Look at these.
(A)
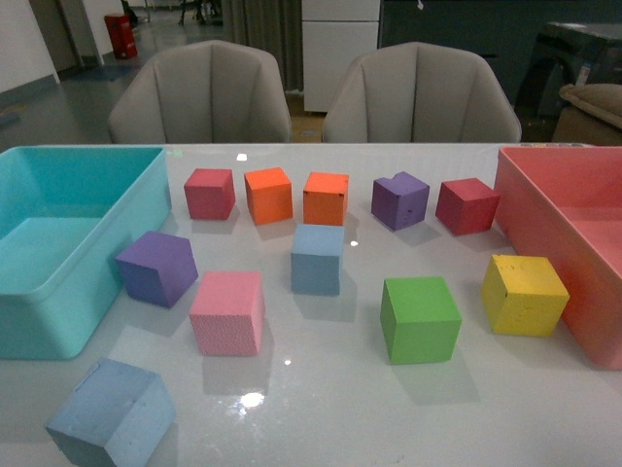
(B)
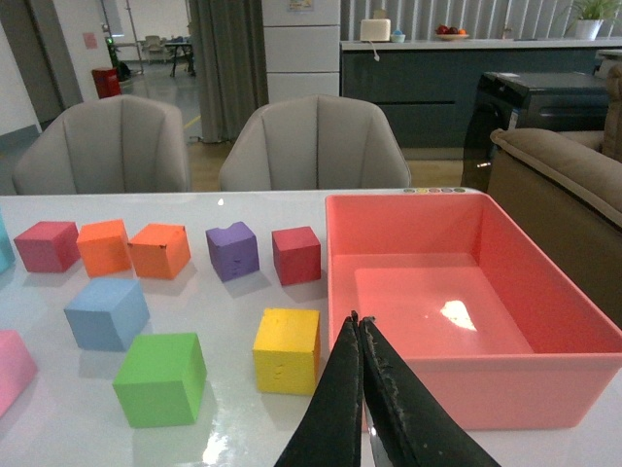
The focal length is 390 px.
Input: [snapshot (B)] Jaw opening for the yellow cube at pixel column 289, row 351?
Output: 2.5 in.
